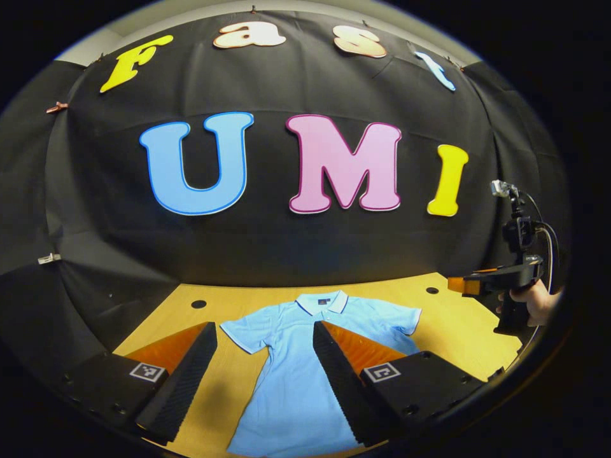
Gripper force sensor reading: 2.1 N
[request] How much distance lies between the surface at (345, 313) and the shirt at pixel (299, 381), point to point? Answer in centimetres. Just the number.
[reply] 29.4
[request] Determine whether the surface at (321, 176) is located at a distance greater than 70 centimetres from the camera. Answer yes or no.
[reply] no
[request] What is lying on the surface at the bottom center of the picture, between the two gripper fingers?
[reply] A light blue polo shirt
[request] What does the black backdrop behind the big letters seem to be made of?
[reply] Black fabric
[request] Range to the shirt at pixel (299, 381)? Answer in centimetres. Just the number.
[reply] 30.4
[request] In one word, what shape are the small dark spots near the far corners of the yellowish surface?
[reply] Round
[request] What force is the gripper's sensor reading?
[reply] The gripper's force sensor reads 2.1 N.
